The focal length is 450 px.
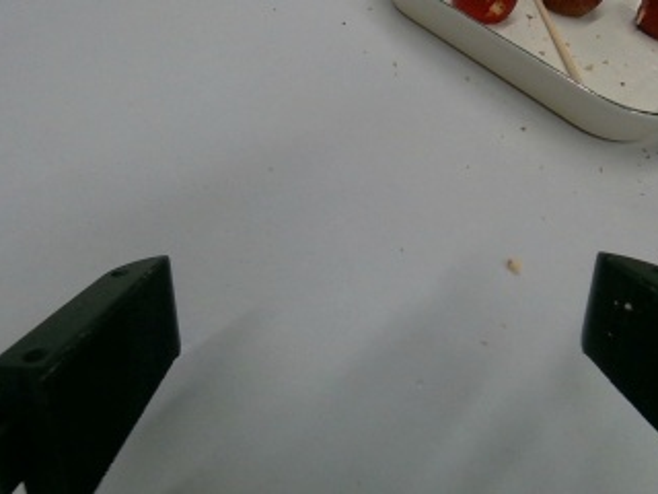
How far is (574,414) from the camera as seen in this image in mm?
112

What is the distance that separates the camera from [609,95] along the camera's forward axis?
181 millimetres

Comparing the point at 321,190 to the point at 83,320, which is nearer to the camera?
the point at 83,320

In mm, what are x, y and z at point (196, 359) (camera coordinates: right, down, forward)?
(-34, 28, 113)

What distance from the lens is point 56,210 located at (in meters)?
0.13

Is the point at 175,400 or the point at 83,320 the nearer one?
the point at 83,320

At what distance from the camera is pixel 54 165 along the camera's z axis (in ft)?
0.47

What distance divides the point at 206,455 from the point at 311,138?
0.11 meters

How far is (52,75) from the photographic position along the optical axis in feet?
0.55

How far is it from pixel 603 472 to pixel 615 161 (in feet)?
0.37

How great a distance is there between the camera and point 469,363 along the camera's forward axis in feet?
0.39

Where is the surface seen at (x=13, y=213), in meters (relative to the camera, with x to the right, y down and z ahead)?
(-0.094, -0.010, 0.133)

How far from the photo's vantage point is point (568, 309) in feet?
0.42

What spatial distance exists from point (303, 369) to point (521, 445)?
0.184 ft

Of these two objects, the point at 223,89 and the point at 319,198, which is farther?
the point at 223,89

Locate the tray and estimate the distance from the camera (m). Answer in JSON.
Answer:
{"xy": [556, 87], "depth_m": 0.164}

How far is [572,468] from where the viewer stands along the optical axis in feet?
0.34

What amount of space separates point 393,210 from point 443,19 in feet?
0.32
